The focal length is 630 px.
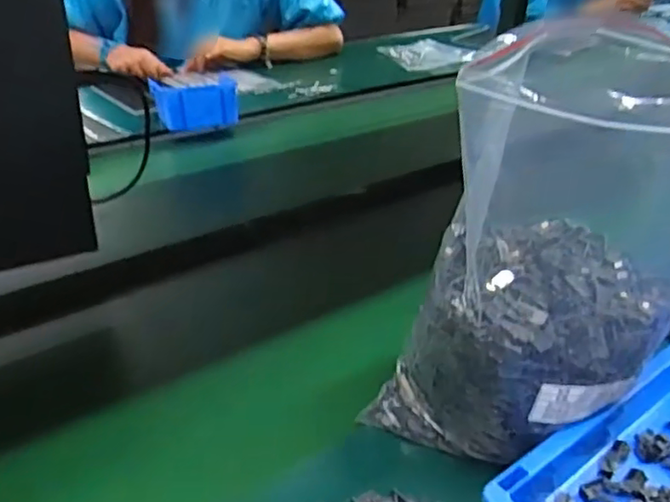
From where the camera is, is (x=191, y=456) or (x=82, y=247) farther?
(x=82, y=247)

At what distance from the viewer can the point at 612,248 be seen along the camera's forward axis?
0.462m

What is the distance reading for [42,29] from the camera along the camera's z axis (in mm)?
553

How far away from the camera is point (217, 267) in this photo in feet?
2.353

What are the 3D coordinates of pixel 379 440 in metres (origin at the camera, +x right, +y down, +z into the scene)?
(0.035, 0.149, 0.493)

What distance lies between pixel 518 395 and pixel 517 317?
5.2cm

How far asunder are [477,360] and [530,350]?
3.4 cm

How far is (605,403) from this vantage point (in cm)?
42.6

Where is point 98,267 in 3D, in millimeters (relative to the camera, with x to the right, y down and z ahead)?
(-244, 17, 654)

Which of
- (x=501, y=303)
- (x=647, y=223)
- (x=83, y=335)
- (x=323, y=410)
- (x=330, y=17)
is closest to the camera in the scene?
(x=501, y=303)

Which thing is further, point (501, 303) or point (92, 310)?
point (92, 310)

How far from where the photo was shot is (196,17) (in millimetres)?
1359

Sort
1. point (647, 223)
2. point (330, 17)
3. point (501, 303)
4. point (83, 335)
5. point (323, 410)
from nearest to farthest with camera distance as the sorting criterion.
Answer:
point (501, 303)
point (647, 223)
point (323, 410)
point (83, 335)
point (330, 17)

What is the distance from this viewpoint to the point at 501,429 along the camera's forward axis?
43.2 centimetres

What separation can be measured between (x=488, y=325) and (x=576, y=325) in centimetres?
6.6

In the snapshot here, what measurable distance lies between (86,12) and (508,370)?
129.4cm

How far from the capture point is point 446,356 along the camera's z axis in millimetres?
430

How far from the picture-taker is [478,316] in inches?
15.38

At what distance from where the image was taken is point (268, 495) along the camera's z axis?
43.5 centimetres

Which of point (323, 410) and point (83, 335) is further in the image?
point (83, 335)

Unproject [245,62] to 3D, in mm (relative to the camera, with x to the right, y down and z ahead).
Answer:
(-196, -415, 1391)

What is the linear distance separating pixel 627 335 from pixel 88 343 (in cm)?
48.0

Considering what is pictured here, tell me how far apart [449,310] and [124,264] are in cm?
39.4
